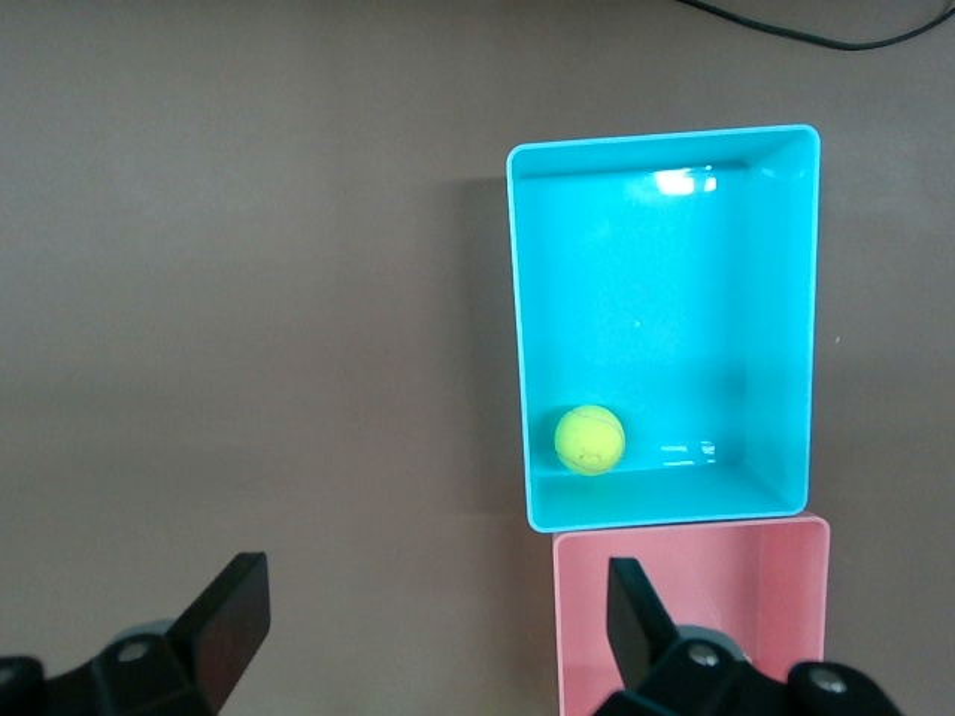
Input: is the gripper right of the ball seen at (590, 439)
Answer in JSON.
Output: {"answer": false}
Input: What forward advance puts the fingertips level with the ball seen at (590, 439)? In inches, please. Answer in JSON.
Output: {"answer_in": 14.0}
